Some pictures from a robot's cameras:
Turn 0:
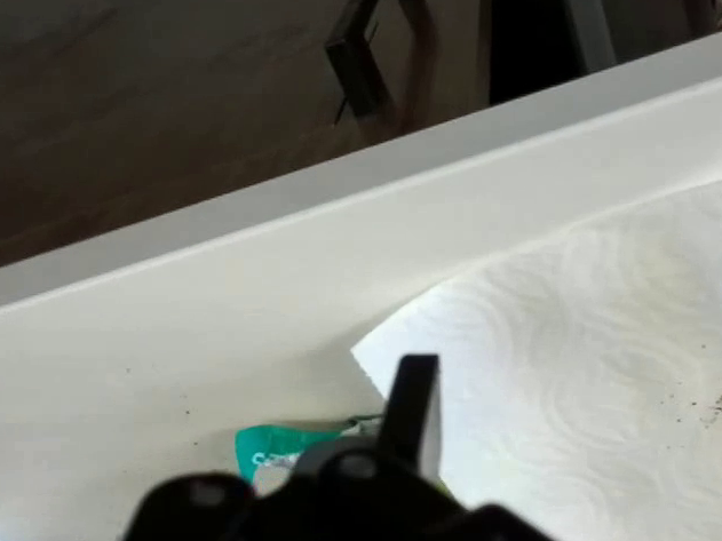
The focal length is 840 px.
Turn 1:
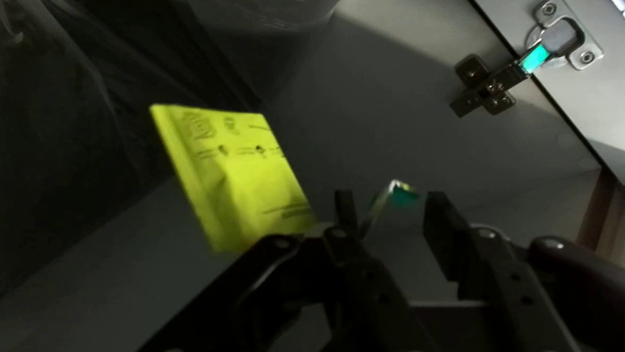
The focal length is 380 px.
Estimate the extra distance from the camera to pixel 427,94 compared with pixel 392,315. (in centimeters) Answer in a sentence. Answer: Along the viewing axis, pixel 427,94 lies beyond pixel 392,315 by 28.2 cm.
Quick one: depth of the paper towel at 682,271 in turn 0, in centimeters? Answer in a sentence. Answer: The distance between the camera and the paper towel at 682,271 in turn 0 comes out to 28.7 cm.
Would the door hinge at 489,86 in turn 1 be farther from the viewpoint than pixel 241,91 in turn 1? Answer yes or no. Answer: No.
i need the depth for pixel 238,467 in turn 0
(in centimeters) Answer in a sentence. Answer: The camera sees pixel 238,467 in turn 0 at a depth of 33.7 cm.
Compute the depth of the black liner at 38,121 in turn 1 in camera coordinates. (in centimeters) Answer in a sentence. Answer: The estimated depth of the black liner at 38,121 in turn 1 from the camera is 32.9 cm.
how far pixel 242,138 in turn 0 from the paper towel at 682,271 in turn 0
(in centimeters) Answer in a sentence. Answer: Taking depth into account, pixel 242,138 in turn 0 and the paper towel at 682,271 in turn 0 are 21.7 cm apart.
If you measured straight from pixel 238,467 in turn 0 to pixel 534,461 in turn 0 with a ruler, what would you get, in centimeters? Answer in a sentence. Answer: The vector from pixel 238,467 in turn 0 to pixel 534,461 in turn 0 has a length of 12.0 cm.
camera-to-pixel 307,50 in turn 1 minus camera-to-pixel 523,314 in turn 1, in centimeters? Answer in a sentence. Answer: The range offset of pixel 307,50 in turn 1 beyond pixel 523,314 in turn 1 is 32.0 cm.
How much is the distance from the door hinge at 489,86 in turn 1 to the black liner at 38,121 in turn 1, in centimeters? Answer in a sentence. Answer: The black liner at 38,121 in turn 1 lies at a distance from the door hinge at 489,86 in turn 1 of about 37.5 cm.
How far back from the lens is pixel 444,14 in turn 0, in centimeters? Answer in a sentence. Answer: From where the picture was taken, pixel 444,14 in turn 0 is about 47.6 cm away.
